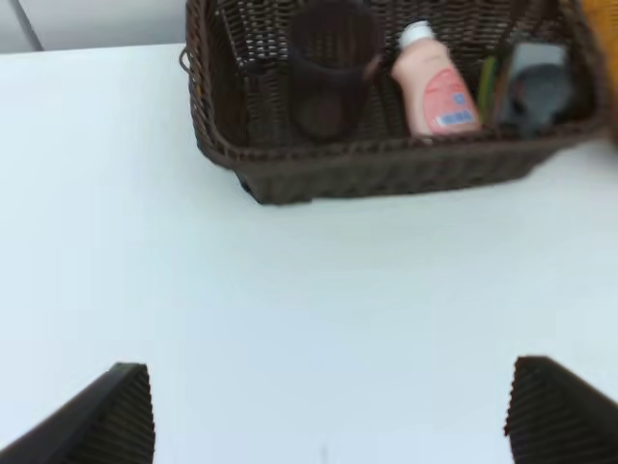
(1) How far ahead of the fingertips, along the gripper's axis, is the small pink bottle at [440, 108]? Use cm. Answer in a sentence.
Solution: Along the tool axis, the small pink bottle at [440, 108] sits beyond the tool tip by 36.8 centimetres.
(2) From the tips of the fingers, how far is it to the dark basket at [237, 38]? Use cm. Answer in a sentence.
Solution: Measured at the fingertips, my distance to the dark basket at [237, 38] is 44.1 centimetres.
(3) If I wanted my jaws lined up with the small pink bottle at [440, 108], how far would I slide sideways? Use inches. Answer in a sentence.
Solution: Lining my fingers up with the small pink bottle at [440, 108] takes a sideways move of 3.9 inches to the right.
